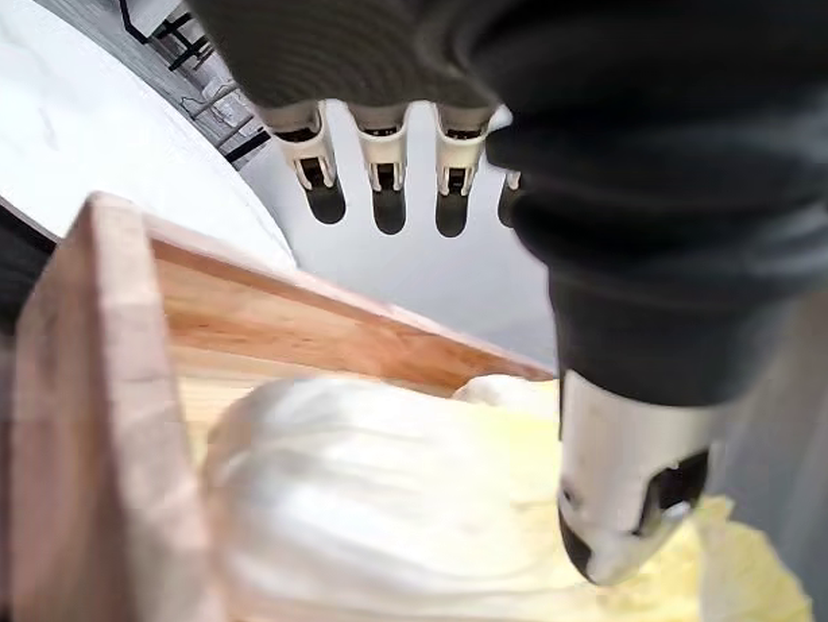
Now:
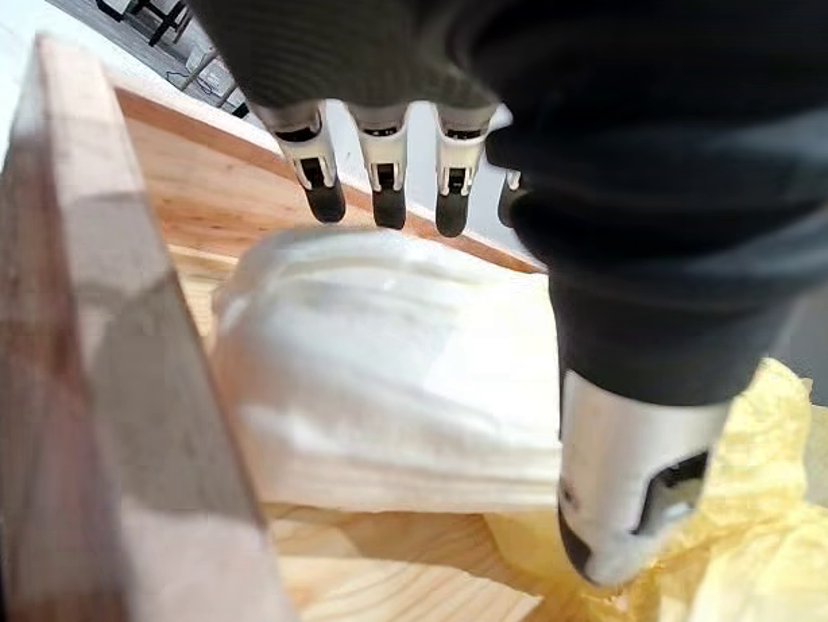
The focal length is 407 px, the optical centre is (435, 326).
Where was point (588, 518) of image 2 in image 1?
on the gripper
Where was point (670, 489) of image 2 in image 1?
on the gripper
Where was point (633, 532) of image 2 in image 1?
on the gripper
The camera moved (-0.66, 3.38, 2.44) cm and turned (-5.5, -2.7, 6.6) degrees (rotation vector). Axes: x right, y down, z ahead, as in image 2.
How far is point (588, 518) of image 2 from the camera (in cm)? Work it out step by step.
In image 1: it moves with the camera, so can't triangulate
Depth: about 8.1 cm
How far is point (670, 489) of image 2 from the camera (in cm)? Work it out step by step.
In image 1: it moves with the camera, so can't triangulate
Depth: about 7.2 cm
